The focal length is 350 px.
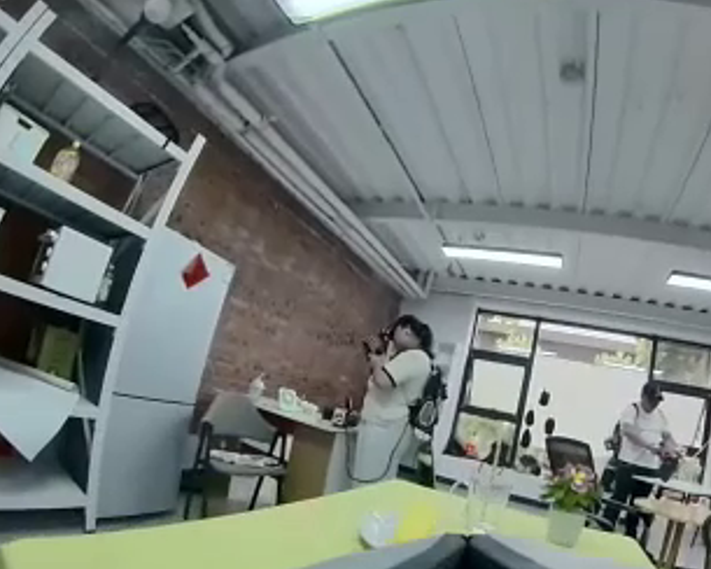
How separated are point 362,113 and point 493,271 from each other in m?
2.75

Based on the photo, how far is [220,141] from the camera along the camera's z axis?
276.6cm

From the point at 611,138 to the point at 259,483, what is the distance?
331.7 cm

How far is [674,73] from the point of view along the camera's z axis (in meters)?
1.32

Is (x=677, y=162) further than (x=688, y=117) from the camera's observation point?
Yes

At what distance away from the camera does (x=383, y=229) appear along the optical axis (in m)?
4.37

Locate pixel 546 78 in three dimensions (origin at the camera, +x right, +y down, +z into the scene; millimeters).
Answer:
(1026, -1286, 1806)

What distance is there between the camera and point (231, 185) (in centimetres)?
291.3

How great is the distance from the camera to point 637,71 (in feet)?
4.74

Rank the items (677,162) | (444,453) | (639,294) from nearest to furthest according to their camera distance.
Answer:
(677,162) → (639,294) → (444,453)

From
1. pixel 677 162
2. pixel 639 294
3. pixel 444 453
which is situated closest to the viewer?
pixel 677 162

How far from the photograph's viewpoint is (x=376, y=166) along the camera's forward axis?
130.54 inches

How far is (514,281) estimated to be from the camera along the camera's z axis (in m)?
4.55

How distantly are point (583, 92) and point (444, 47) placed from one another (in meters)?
0.86

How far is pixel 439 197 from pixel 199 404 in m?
2.81

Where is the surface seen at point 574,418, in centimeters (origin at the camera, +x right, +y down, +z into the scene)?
(280.7, 170.2, 372.5)

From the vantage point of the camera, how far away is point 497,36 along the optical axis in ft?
5.65

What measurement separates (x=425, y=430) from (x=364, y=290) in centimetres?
268.3

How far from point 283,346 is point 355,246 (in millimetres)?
1372

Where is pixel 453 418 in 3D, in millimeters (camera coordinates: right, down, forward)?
(1293, 1837, 4459)

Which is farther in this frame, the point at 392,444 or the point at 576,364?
the point at 576,364

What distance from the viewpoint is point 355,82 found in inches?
96.79
